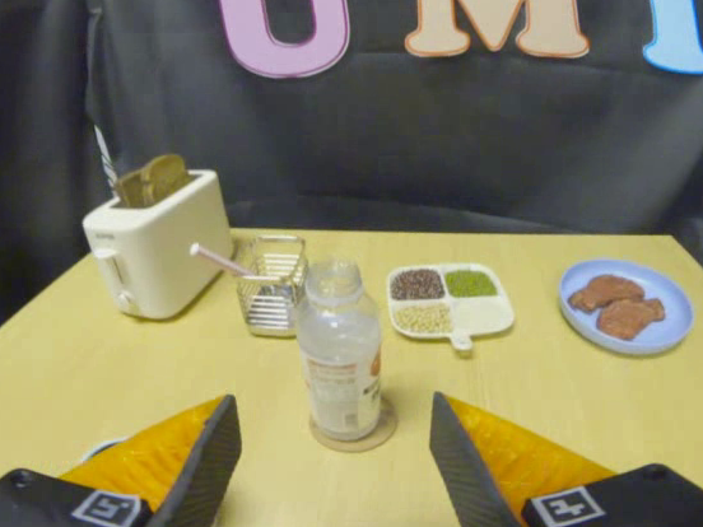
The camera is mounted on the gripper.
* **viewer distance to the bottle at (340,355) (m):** 0.273
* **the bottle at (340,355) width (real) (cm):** 5.6
